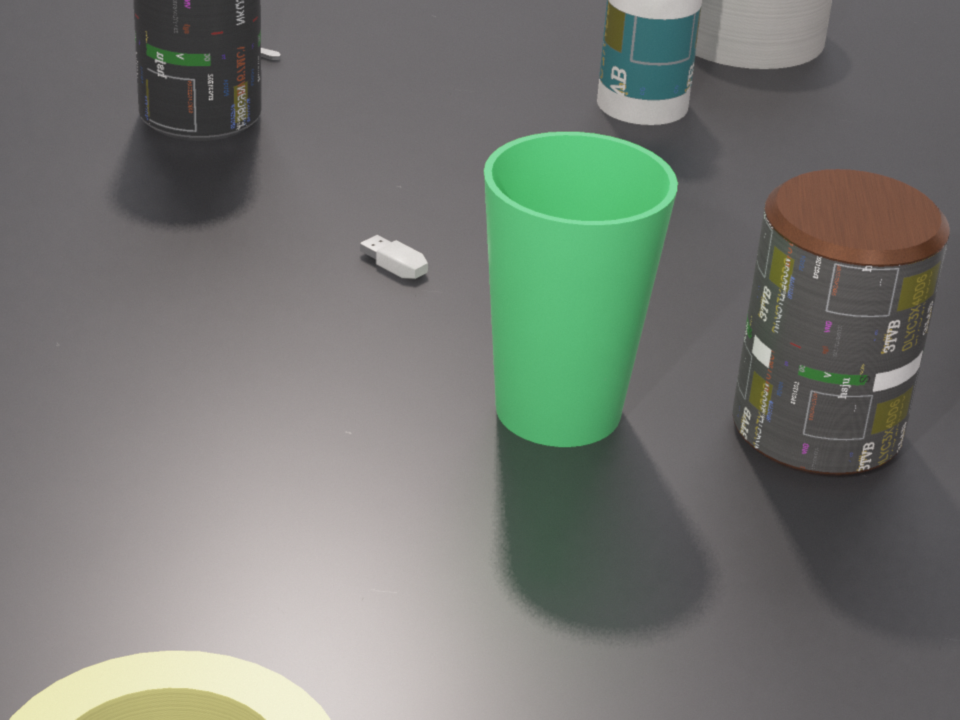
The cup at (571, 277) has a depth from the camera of 75.6 cm.
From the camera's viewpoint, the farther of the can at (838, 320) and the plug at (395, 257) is the plug.
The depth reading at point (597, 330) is 77.4 cm.
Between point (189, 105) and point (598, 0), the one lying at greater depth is point (598, 0).
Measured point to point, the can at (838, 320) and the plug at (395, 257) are 24.3 cm apart.
